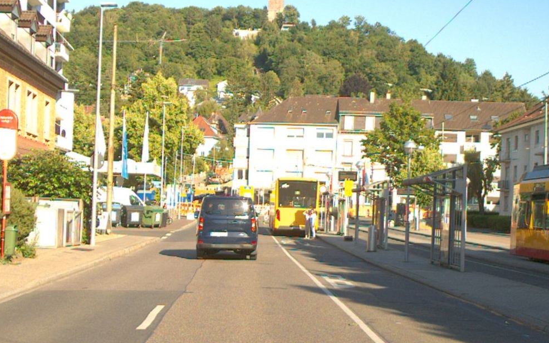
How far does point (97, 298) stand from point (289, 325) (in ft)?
16.2

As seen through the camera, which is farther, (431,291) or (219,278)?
(219,278)

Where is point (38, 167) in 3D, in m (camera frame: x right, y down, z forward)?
(-8.88, -0.14, 33.75)

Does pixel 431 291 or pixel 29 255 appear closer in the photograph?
pixel 431 291

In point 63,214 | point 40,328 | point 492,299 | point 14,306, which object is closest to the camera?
point 40,328

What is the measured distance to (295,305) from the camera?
49.3 feet

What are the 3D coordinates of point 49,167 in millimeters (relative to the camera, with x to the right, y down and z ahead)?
(-8520, -142, 34039)

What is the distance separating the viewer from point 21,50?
38187 mm

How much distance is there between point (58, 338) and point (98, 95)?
23.8m

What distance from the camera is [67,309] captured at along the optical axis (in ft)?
46.2

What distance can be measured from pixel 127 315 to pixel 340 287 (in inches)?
261

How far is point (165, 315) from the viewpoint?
531 inches

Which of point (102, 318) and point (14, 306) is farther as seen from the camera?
point (14, 306)

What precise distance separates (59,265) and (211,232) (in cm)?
581

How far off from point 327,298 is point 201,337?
5.57 meters

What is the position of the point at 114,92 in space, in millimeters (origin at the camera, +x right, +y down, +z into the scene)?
(-8137, -3853, 45938)

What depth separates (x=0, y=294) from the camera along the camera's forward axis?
641 inches

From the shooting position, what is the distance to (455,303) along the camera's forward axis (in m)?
16.3

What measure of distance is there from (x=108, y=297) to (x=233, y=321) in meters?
4.02

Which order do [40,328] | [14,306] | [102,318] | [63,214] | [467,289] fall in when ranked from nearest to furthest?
[40,328], [102,318], [14,306], [467,289], [63,214]

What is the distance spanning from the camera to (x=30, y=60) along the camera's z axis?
134 ft

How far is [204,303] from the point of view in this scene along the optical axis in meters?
15.2

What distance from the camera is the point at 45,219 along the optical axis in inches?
1155
